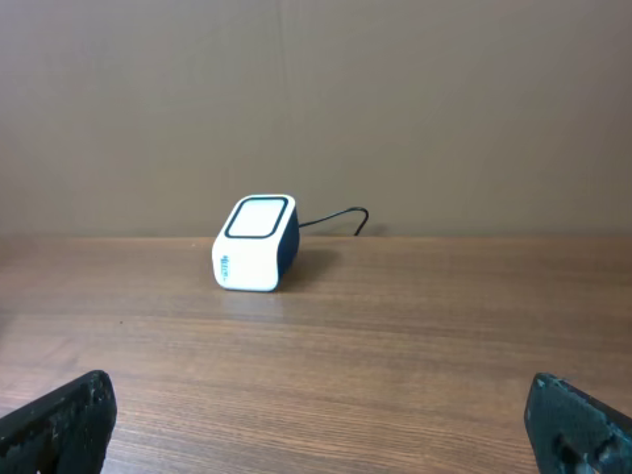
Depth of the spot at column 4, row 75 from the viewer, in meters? ~0.723 m
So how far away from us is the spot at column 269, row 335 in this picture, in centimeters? ~45.2 cm
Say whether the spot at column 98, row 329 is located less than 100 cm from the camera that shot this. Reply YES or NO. YES
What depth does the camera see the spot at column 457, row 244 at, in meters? ~0.591 m
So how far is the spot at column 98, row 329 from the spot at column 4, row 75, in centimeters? ~51.9 cm
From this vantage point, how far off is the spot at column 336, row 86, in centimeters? ~59.0 cm
